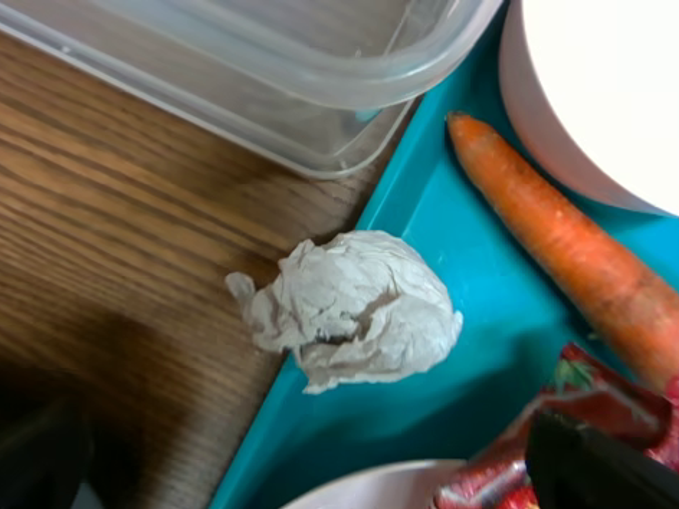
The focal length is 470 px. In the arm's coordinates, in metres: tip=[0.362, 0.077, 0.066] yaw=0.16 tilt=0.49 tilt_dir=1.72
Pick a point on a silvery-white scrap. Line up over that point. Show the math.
Silvery-white scrap: at (356, 306)
Going straight down, the gripper lands at: (305, 368)
Offset right in the picture ~ 0.012 m
Offset up in the picture ~ 0.022 m
Picture right, in the arm's axes = (cos(yaw), sin(yaw)) = (cos(0.16), sin(0.16)) = (0.987, 0.159)
Picture up, in the arm's axes = (-sin(yaw), cos(yaw)) = (-0.159, 0.987)
Move = offset right * picture right + offset up * picture up = 0.012 * (0.987, 0.159) + 0.022 * (-0.159, 0.987) = (0.008, 0.024) m
New position = tip + move = (0.362, 0.077) + (0.008, 0.024) = (0.370, 0.101) m
Distance to move = sqrt(0.008**2 + 0.024**2) = 0.025 m
Lined up before the move (within 0.02 m)? 0.025 >= 0.02, so no
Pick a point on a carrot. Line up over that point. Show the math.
Carrot: at (649, 324)
Going straight down, the gripper lands at: (305, 368)
Offset right in the picture ~ 0.103 m
Offset up in the picture ~ 0.017 m
Picture right, in the arm's axes = (cos(yaw), sin(yaw)) = (cos(0.16), sin(0.16)) = (0.987, 0.159)
Picture up, in the arm's axes = (-sin(yaw), cos(yaw)) = (-0.159, 0.987)
Move = offset right * picture right + offset up * picture up = 0.103 * (0.987, 0.159) + 0.017 * (-0.159, 0.987) = (0.099, 0.033) m
New position = tip + move = (0.362, 0.077) + (0.099, 0.033) = (0.461, 0.110) m
Distance to move = sqrt(0.099**2 + 0.033**2) = 0.104 m
Lined up before the move (within 0.02 m)? 0.104 >= 0.02, so no
